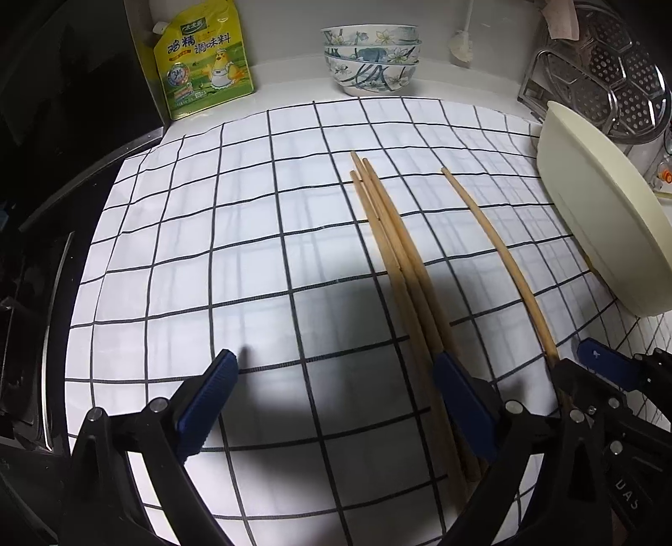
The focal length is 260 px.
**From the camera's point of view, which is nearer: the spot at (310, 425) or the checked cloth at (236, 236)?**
The spot at (310, 425).

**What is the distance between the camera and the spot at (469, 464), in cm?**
9 centimetres.

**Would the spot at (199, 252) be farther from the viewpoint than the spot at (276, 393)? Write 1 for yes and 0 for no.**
1

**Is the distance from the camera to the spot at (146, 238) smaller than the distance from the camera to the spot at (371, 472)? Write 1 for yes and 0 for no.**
0

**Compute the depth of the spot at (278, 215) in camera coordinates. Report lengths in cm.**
16 centimetres.

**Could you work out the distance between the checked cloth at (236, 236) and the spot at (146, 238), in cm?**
8 centimetres.

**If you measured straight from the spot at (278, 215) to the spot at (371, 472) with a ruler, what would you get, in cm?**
16 centimetres.

